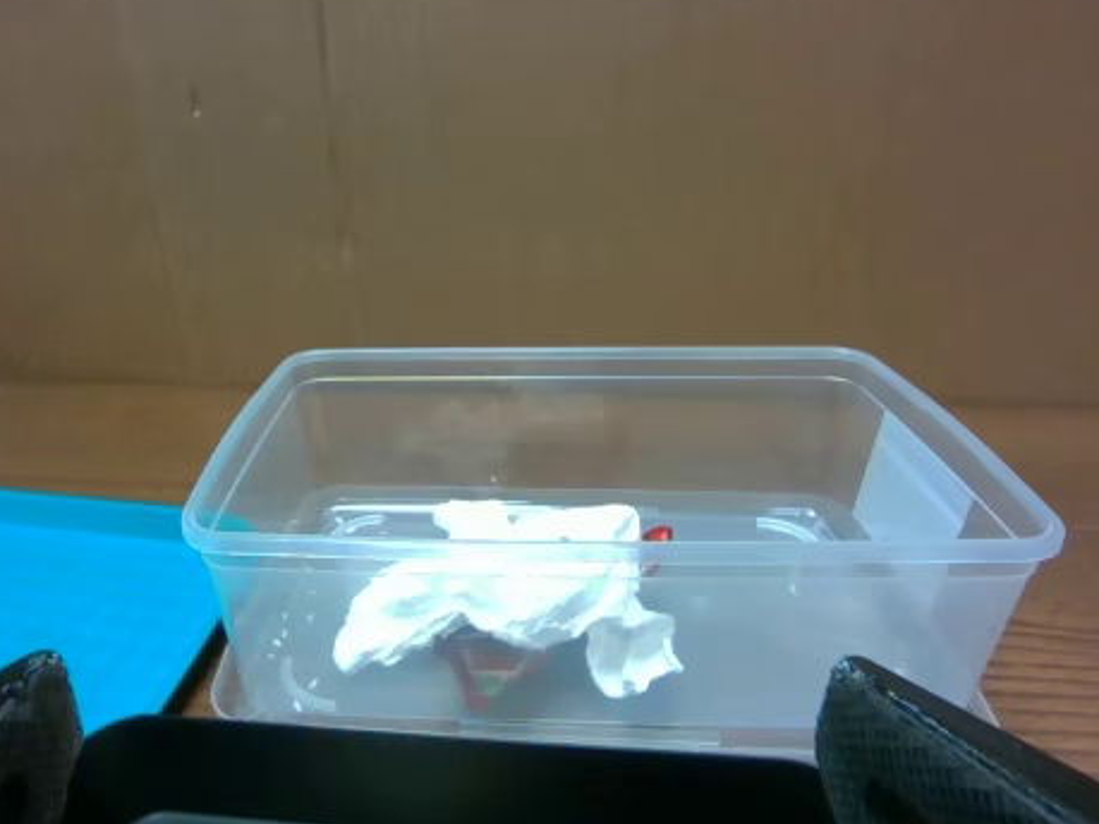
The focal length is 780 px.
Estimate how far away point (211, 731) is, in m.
0.278
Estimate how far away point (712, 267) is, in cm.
57.7
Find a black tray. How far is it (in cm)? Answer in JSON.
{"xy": [451, 762], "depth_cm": 27.0}
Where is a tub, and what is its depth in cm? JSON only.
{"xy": [618, 379], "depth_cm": 42.9}
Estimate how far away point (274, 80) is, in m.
0.558
